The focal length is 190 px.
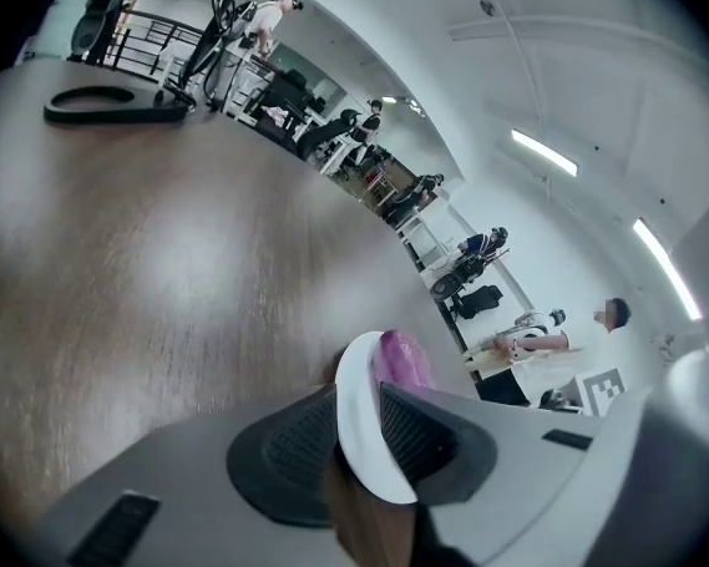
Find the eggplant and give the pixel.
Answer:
(401,359)

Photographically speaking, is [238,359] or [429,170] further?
[429,170]

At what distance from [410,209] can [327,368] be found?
3.90 metres

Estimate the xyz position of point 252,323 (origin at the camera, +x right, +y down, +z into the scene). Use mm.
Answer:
(-65, 25, 110)

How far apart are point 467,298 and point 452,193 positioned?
2.30 m

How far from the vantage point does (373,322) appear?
0.703ft

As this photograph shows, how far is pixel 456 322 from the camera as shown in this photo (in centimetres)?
318.6

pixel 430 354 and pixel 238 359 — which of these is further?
pixel 430 354

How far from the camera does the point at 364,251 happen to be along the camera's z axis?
32.8cm

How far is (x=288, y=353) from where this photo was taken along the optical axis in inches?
4.58

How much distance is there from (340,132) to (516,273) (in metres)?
3.33

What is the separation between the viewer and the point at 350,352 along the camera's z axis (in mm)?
150

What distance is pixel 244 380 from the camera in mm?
86

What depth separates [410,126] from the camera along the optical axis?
3852 millimetres

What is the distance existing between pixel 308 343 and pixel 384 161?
5.34 m

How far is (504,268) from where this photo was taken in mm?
2816

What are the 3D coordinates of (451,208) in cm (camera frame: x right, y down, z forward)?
(206.4, -161.5, 364.4)

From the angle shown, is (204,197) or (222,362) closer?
(222,362)
